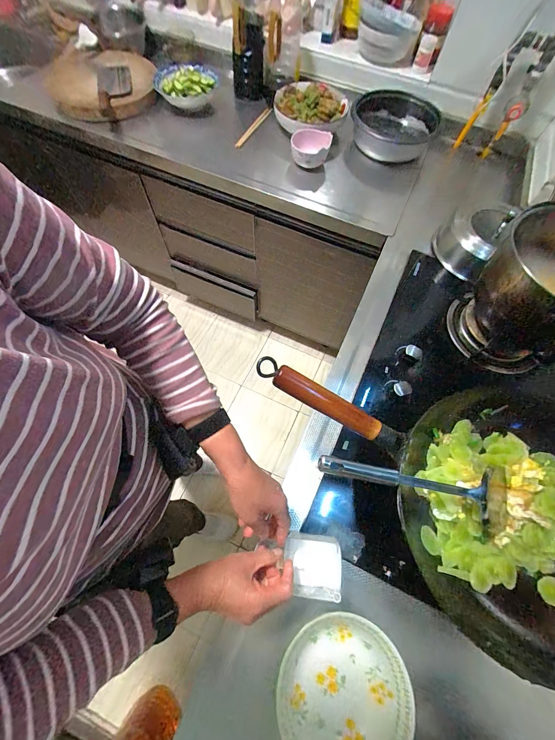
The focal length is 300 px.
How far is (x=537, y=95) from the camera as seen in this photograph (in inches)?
32.42

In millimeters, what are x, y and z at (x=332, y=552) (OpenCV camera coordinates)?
(85, 284, 465)

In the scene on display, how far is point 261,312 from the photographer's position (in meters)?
1.410

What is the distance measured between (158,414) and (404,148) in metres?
0.996

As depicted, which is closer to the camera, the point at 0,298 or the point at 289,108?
the point at 0,298

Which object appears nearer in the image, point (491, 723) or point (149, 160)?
point (491, 723)

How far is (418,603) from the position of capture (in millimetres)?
464

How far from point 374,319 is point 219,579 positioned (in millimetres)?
1404

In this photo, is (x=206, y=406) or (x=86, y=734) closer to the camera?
(x=206, y=406)

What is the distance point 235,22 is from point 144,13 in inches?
16.02

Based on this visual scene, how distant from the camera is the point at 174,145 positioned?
0.983 meters

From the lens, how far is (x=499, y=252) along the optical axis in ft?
2.084

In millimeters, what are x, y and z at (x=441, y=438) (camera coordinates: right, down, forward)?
(262, 109, 478)

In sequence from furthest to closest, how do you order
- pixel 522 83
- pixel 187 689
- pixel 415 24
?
1. pixel 187 689
2. pixel 415 24
3. pixel 522 83

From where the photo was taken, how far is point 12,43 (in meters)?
1.217

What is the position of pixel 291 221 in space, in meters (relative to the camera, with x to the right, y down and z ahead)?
(0.044, -0.451, 0.910)

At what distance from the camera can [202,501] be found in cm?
117.0

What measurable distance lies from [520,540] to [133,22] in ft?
6.162

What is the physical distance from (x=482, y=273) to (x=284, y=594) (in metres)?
0.753

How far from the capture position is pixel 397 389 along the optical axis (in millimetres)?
577

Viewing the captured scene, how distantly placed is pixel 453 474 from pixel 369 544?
176 millimetres

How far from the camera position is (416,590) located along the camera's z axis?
467 millimetres

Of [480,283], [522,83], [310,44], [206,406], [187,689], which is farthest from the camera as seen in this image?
[310,44]
